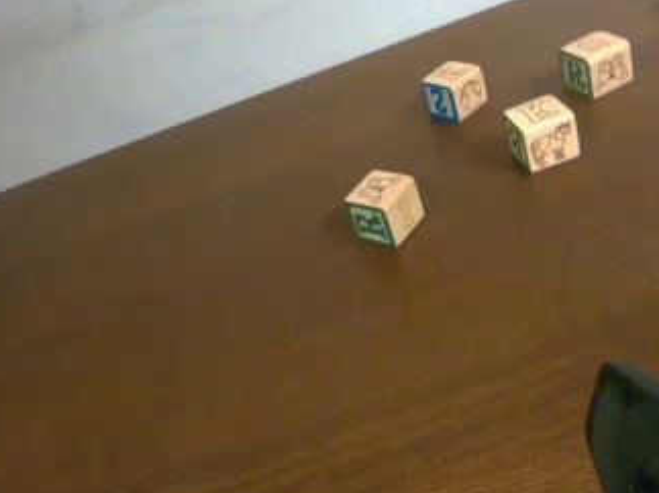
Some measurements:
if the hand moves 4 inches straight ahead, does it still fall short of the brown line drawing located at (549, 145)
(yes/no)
yes
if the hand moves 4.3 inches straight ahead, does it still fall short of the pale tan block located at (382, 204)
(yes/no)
yes
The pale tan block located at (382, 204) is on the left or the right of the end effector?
right
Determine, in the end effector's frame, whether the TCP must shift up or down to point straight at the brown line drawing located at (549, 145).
down
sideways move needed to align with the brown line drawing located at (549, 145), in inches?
right: 6.4 inches
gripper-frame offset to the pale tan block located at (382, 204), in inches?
right: 2.5 inches / down: 4.2 inches / forward: 9.8 inches
